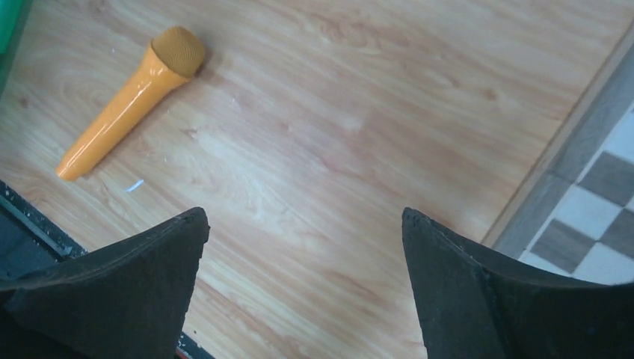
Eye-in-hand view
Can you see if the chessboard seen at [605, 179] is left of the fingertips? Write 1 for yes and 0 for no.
0
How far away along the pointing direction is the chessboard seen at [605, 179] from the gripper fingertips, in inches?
2.3
